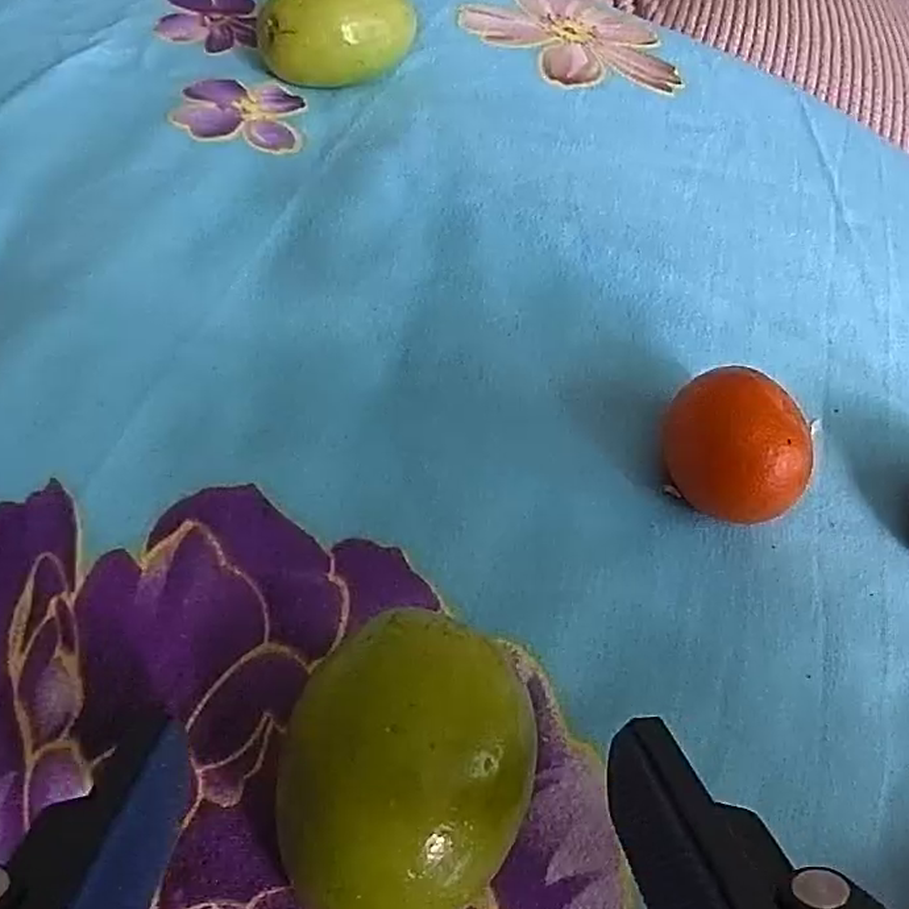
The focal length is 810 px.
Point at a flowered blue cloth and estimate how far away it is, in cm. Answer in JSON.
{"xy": [37, 372], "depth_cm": 15.7}
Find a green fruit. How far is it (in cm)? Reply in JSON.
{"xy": [411, 746], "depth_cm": 10.5}
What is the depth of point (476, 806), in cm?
10.5
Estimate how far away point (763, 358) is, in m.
0.198
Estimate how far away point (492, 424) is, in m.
0.172
